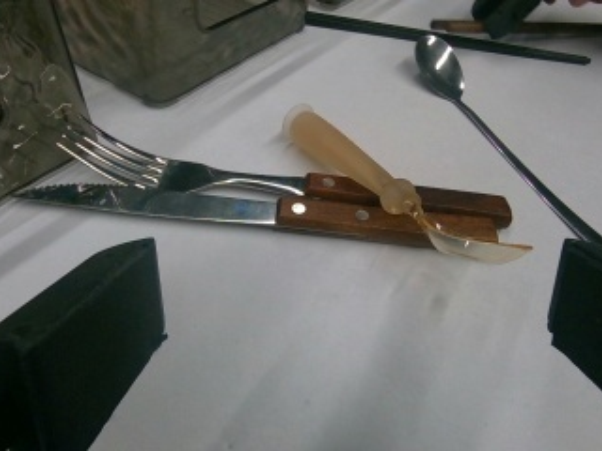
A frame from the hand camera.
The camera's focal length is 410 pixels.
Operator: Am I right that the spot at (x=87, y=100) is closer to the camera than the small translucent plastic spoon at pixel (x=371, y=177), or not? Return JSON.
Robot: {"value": false}
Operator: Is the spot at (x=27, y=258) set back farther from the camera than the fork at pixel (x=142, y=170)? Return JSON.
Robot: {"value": false}
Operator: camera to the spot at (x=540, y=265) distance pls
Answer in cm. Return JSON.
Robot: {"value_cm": 18.0}
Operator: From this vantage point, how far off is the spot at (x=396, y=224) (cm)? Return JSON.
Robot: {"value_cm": 17.4}
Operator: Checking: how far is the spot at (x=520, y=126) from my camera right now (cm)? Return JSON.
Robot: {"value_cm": 25.3}
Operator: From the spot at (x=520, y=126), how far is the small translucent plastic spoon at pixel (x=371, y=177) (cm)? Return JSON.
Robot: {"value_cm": 13.9}
